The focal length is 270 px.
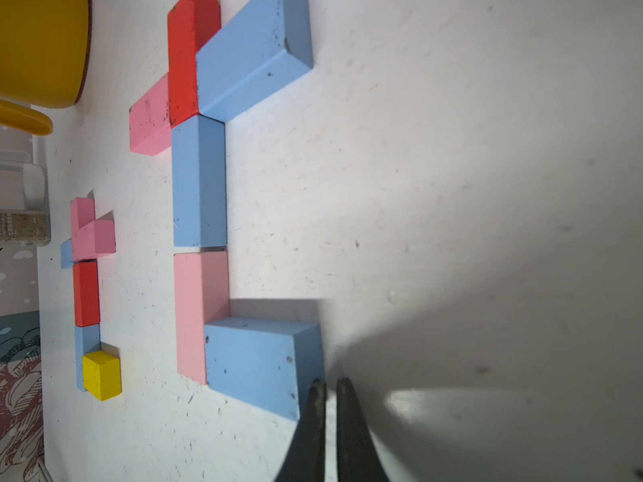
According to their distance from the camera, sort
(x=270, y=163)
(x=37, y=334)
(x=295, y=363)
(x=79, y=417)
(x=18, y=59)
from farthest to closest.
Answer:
(x=37, y=334), (x=79, y=417), (x=18, y=59), (x=270, y=163), (x=295, y=363)

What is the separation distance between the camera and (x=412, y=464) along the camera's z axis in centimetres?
8.5

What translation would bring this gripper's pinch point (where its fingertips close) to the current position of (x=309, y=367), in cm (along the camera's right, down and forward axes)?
(-0.8, -0.7, 0.4)

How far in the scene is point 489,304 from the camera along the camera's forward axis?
70mm

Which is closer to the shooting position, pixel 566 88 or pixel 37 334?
pixel 566 88

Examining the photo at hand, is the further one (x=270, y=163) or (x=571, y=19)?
(x=270, y=163)

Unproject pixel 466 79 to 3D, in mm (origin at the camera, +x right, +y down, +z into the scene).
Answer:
(39, -41, 72)

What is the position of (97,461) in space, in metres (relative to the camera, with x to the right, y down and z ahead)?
(-0.243, 0.223, 0.304)

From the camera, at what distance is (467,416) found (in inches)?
2.93

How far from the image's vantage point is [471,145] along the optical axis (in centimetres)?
7.2

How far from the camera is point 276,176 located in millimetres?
119

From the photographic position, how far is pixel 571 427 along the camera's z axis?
6.1 cm

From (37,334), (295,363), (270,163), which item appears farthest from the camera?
(37,334)

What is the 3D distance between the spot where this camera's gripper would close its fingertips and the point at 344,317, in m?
0.024

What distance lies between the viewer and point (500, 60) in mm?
67

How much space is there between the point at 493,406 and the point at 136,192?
10.13 inches

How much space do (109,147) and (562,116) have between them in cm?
33.4

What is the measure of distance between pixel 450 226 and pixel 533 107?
32 mm

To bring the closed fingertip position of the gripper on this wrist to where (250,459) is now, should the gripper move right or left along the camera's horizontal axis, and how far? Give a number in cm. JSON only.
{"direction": "left", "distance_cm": 3.8}

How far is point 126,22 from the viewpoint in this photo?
232mm

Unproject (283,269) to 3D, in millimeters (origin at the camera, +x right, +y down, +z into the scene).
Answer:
(-16, 11, 118)

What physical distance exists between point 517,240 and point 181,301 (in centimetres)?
14.9

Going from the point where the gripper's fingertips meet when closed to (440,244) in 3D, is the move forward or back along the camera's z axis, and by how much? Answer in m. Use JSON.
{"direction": "back", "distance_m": 0.018}

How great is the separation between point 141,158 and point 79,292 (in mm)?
167

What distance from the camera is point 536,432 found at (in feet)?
0.212

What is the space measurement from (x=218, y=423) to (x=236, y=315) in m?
0.062
